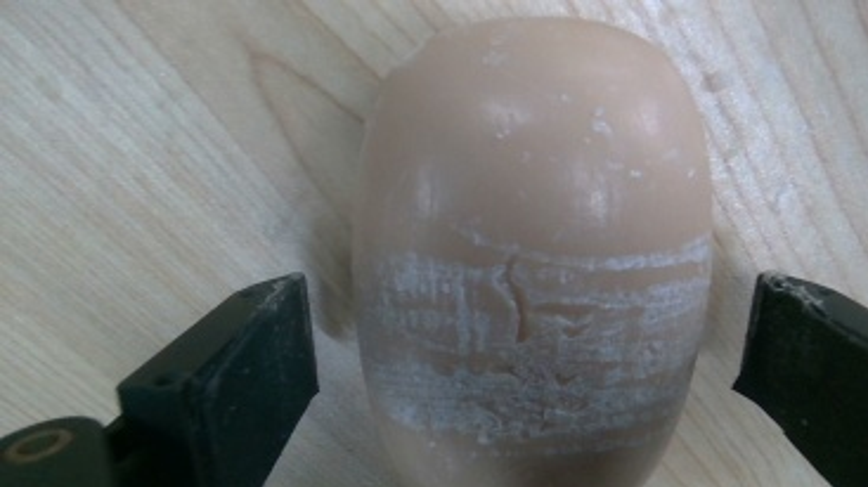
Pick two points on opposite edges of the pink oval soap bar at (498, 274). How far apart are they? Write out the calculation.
Physical size ≈ 4.8 cm
Edges: (353, 274), (708, 274)
Size in pixels = 708 − 353 = 355 px
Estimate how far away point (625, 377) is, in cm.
6.9
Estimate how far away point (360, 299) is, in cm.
7.1
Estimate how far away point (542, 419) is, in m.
0.074
